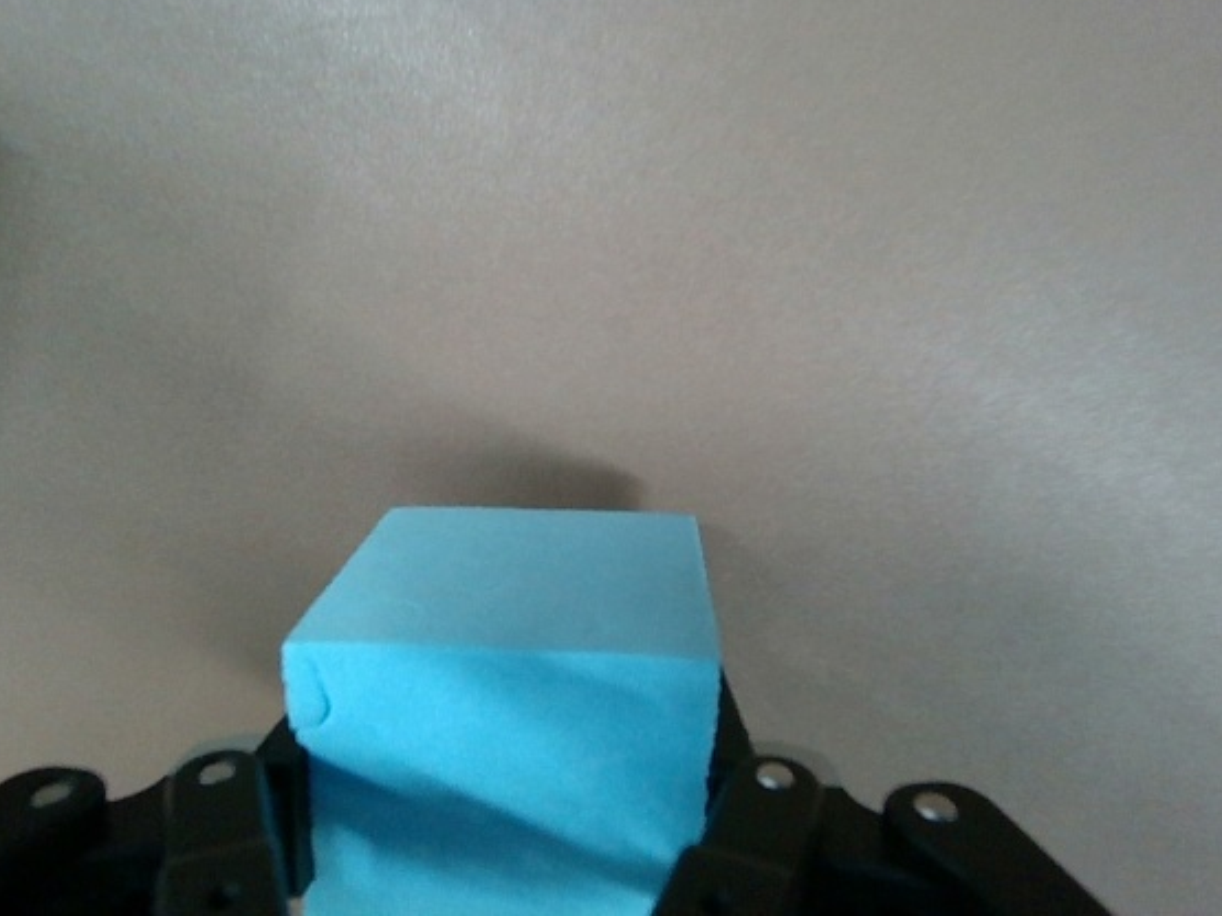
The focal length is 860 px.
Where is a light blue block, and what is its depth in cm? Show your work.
Location: (500, 674)
Opposite edges: (289, 712), (716, 712)
Apparent size = 716 - 289 = 427 px
Actual size: about 6.1 cm
Distance = focal length * actual size / apparent size = 860 * 6.1 / 427 = 12.3 cm
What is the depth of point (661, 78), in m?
0.177
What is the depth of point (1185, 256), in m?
0.175
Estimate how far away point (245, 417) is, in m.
0.193
